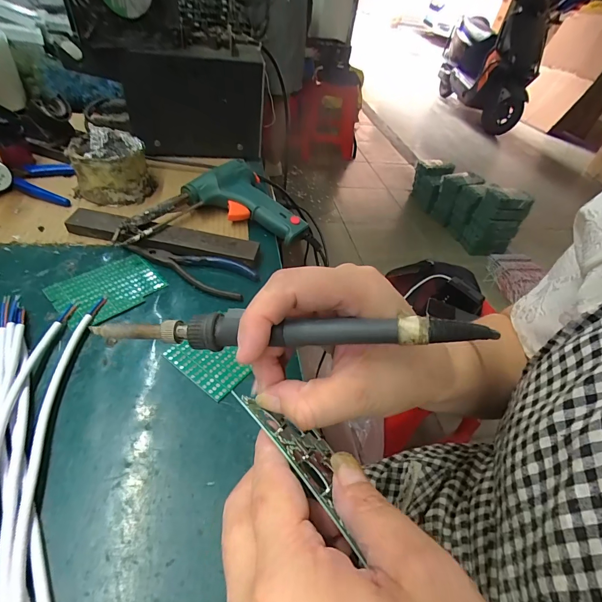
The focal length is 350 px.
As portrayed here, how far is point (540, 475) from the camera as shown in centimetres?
17.2

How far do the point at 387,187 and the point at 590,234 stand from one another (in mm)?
2362

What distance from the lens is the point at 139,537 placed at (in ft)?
0.686

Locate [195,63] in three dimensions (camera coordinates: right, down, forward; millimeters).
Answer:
(-139, -314, 463)

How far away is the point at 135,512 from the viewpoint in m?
0.218

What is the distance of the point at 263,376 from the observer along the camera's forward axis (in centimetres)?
18.3

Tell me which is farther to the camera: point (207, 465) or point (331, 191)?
point (331, 191)

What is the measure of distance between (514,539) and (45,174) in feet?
1.982

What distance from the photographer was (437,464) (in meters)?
0.328

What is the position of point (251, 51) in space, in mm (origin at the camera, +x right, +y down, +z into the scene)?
(-70, -351, 494)

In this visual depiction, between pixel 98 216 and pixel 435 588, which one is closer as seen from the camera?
pixel 435 588

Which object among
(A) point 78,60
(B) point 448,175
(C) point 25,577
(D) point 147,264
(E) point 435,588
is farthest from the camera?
(B) point 448,175

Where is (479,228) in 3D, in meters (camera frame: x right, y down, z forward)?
(0.932, -0.377, 1.832)

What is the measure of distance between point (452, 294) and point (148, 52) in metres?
0.678

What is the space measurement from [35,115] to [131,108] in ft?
0.424

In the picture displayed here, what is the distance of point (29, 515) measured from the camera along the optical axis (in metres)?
0.210

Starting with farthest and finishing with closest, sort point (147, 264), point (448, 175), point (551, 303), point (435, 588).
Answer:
point (448, 175)
point (147, 264)
point (551, 303)
point (435, 588)

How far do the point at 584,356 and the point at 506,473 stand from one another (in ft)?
0.252

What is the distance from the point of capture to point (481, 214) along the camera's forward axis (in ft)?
5.856

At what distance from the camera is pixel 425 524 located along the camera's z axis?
263 mm

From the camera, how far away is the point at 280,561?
0.103m

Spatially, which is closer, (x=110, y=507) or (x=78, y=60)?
(x=110, y=507)

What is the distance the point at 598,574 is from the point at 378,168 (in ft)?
9.303
